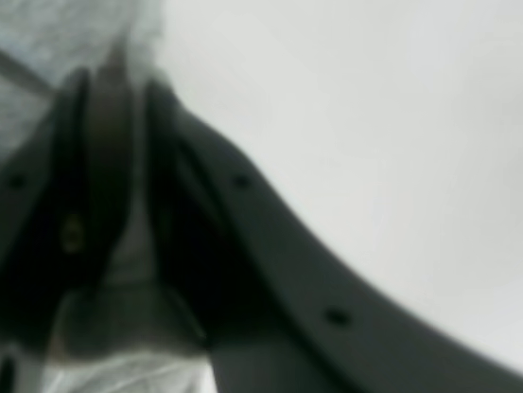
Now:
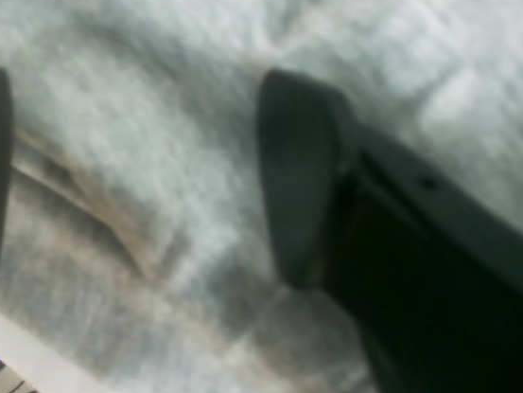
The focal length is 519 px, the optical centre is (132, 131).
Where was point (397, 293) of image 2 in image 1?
on the gripper
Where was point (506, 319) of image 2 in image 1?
on the gripper
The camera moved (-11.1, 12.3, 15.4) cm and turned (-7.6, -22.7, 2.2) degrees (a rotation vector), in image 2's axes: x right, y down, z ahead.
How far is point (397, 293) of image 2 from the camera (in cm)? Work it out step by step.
In image 1: it moves with the camera, so can't triangulate
Estimated depth ≈ 7.2 cm
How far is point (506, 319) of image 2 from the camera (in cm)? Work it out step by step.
In image 1: it moves with the camera, so can't triangulate
Estimated depth ≈ 5.7 cm
